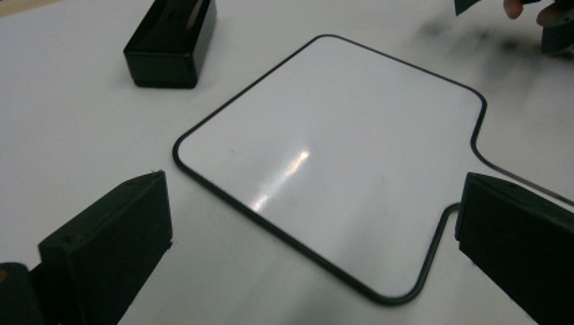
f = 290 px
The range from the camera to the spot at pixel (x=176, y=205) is 0.164 m.
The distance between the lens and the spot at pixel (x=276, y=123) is 0.207 m.
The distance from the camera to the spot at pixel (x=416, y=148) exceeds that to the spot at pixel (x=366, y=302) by 0.065 m.
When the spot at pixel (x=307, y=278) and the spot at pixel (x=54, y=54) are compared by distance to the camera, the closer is the spot at pixel (x=307, y=278).
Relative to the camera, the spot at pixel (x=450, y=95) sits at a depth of 0.244 m.
